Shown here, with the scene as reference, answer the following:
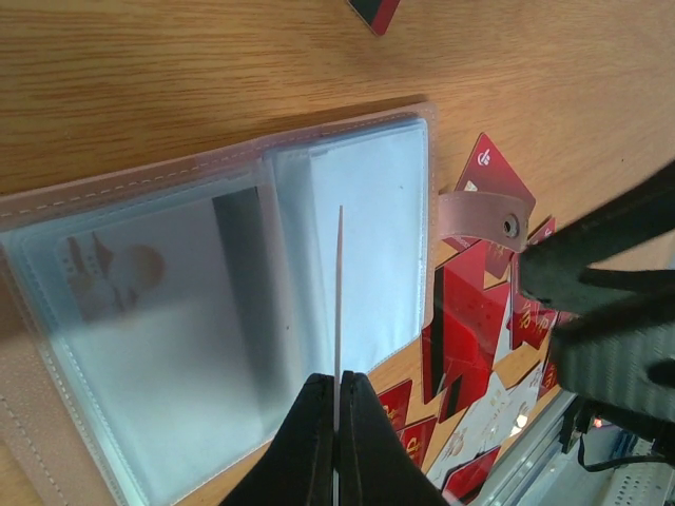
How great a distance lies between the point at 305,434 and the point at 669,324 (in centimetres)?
6.5

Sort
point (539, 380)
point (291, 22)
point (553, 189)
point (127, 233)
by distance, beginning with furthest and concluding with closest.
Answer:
1. point (539, 380)
2. point (553, 189)
3. point (291, 22)
4. point (127, 233)

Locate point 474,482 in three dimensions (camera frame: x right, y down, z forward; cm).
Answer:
(11.3, 18.7, 33.0)

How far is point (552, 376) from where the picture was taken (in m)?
0.387

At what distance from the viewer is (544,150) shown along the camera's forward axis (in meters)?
0.240

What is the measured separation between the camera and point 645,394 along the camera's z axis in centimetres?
8.0

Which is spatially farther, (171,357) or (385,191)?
(385,191)

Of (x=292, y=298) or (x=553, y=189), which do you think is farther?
(x=553, y=189)

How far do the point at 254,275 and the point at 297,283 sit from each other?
0.053 ft

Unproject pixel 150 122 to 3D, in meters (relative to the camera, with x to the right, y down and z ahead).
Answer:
(-0.044, -0.030, 0.098)

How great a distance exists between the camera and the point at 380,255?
15.1cm

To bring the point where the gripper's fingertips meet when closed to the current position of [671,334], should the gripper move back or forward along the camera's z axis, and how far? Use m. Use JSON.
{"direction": "back", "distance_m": 0.024}

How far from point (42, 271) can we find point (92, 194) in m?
0.020

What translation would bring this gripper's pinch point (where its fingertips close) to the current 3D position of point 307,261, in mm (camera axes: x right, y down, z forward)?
(-9, -30, 34)

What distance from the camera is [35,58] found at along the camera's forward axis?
8.1cm

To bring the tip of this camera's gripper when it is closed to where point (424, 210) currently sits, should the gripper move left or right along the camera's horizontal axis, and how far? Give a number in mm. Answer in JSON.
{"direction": "right", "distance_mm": 35}

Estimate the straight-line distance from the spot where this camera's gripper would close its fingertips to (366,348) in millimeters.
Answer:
67

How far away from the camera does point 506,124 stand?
20.5 cm

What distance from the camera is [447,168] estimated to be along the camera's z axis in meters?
0.183

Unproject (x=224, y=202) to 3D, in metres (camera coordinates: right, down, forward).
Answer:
(-0.028, -0.012, 0.106)

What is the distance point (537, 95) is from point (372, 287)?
5.78 inches

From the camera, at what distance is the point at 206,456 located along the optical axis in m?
0.127

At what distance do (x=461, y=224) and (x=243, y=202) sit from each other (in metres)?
0.110

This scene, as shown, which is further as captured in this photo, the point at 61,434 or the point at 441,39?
the point at 441,39

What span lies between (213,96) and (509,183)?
0.565ft

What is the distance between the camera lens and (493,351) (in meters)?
0.273

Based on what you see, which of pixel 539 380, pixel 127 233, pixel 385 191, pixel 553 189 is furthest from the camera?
pixel 539 380
